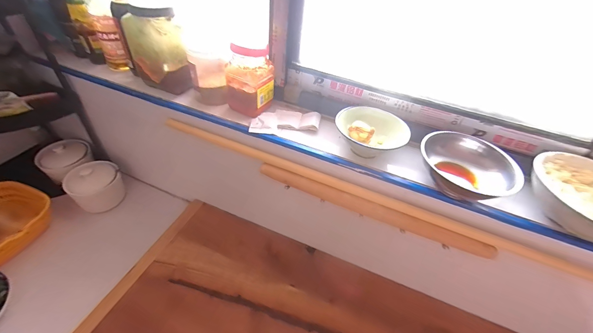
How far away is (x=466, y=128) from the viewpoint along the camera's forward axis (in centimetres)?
49.9

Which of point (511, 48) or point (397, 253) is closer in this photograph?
point (511, 48)

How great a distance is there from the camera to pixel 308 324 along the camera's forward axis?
565 mm

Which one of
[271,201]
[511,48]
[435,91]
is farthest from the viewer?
[271,201]

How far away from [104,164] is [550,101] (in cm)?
104.3

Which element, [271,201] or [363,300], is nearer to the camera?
[363,300]

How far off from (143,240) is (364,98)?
74.6 cm

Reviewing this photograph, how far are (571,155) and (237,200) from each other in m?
0.938

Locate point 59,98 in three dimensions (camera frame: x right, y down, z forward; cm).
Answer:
(-58.3, -16.8, 65.7)

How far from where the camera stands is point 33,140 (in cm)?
76.2

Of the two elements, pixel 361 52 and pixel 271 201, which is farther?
pixel 271 201

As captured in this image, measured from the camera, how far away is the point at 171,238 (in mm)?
671

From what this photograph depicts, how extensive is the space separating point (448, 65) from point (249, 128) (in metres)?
0.441

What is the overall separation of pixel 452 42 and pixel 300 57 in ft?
1.047

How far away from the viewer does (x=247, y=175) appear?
1042 millimetres

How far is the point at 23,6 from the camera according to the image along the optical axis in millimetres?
569

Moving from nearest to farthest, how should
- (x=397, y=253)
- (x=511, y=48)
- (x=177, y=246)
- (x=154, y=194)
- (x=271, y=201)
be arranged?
(x=511, y=48), (x=177, y=246), (x=397, y=253), (x=154, y=194), (x=271, y=201)

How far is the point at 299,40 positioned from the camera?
0.537m

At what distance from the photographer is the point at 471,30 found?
532 mm

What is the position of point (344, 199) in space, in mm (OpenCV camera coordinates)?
(96, 65, 531)

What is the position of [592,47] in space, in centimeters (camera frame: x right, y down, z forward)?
(48.4, -19.5, 43.7)

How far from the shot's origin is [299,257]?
0.684 m

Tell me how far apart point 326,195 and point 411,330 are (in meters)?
0.340
